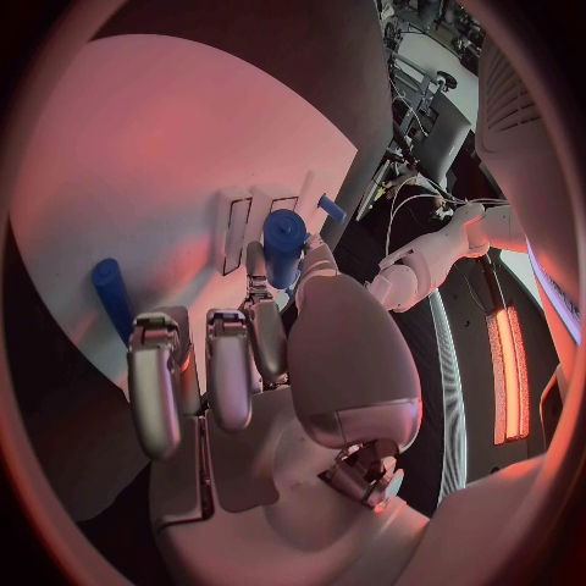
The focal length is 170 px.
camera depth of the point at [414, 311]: 187 cm
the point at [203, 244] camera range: 11 cm
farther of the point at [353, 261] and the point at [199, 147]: the point at [353, 261]
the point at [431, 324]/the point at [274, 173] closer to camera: the point at [274, 173]
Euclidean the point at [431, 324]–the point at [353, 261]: 165 cm
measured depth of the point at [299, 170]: 15 cm
